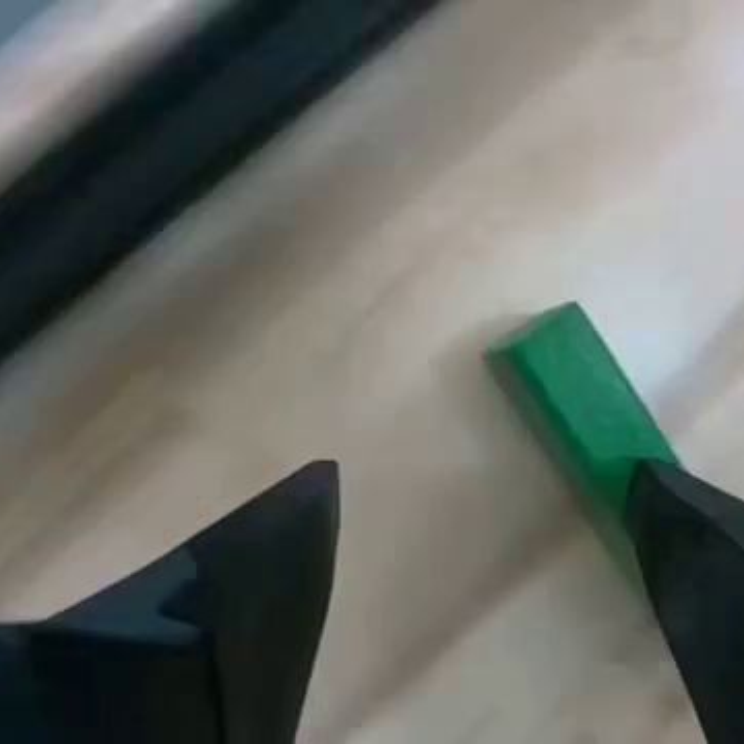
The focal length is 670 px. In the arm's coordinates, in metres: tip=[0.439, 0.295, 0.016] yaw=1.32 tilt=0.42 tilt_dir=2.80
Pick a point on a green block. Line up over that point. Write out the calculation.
Green block: at (581, 404)
Where the gripper would land: (481, 483)
Error right in the image ≈ 0.017 m
Error up in the image ≈ 0.015 m
Image right, in the arm's axes = (cos(yaw), sin(yaw)) = (cos(1.32), sin(1.32)) = (0.248, 0.969)
Image up, in the arm's axes = (-sin(yaw), cos(yaw)) = (-0.969, 0.248)
Move = error right × image right + error up × image up = 0.017 × (0.248, 0.969) + 0.015 × (-0.969, 0.248) = (-0.010, 0.020) m
Goal = tip + move = (0.439, 0.295) + (-0.010, 0.020) = (0.429, 0.315) m
Length of the move = √((-0.010)² + 0.020²) = 0.022 m
Already lined up (within 0.02 m)? 0.022 ≥ 0.02, so no
